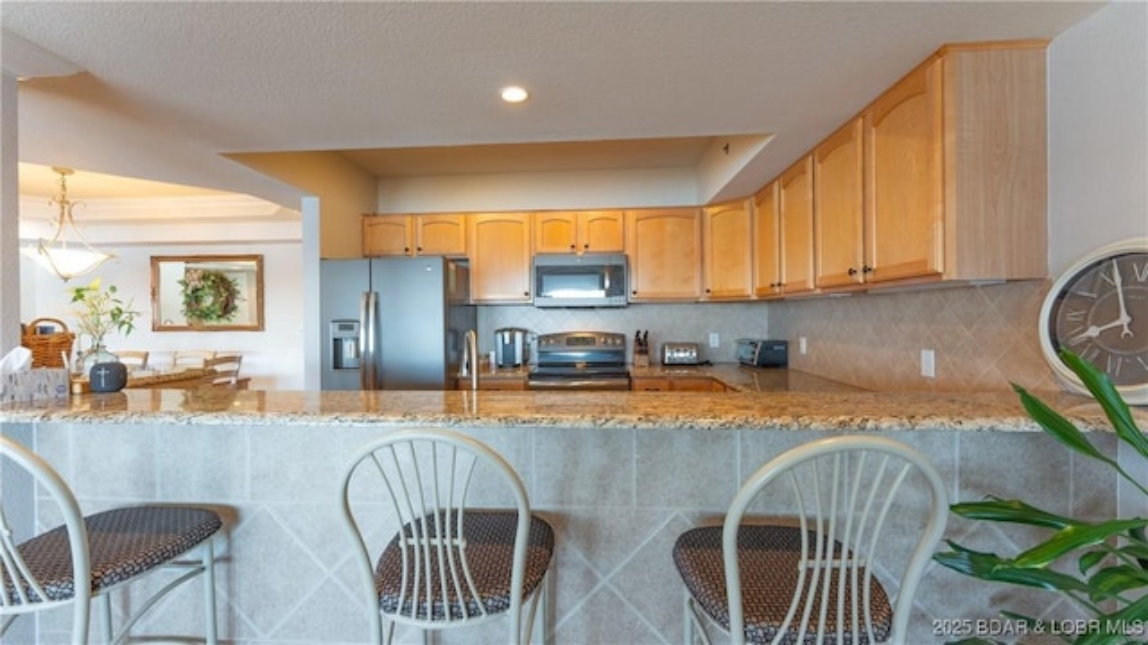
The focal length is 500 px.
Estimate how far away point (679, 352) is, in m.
3.667
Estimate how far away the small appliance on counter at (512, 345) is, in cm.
375.2
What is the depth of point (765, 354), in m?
3.455
